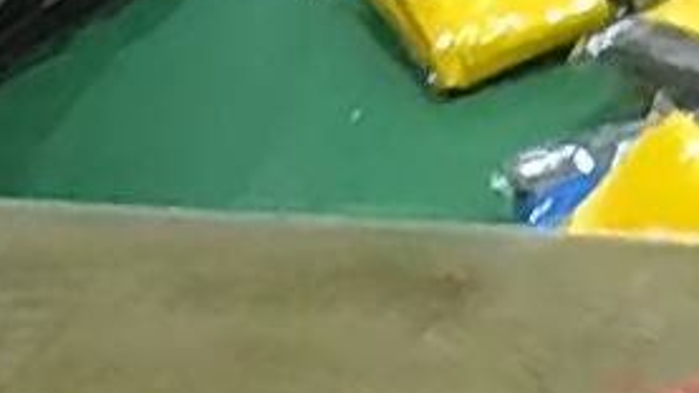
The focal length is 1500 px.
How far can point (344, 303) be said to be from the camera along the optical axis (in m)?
0.696

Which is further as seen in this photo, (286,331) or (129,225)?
(129,225)

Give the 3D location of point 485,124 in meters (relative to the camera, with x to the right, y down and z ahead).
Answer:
(0.148, -0.078, 1.635)

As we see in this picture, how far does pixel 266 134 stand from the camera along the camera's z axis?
66.92 inches

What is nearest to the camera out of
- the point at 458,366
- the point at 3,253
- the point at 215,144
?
the point at 458,366

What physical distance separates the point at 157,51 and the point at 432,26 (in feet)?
1.140

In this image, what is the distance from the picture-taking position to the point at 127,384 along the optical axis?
0.684m

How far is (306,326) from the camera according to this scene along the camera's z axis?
2.266 feet

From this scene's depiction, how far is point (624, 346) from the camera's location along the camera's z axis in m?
0.649

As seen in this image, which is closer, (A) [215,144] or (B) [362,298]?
(B) [362,298]

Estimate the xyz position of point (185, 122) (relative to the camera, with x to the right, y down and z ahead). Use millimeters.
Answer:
(-183, -84, 1722)

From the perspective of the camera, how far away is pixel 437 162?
1623 millimetres

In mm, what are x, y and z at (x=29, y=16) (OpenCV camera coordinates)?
(-373, -212, 1818)

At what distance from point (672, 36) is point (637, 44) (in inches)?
1.59

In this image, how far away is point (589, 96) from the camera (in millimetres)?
1589

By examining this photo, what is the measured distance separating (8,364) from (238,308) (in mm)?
105

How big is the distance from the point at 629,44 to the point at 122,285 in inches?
38.51

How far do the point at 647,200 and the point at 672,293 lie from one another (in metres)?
0.434

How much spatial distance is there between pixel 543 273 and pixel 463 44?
0.995m

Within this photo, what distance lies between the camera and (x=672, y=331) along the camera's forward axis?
0.656 metres

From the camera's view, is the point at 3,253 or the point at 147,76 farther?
the point at 147,76

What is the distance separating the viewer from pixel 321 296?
0.702 metres

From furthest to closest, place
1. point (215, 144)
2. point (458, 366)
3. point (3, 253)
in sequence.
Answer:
point (215, 144) > point (3, 253) > point (458, 366)
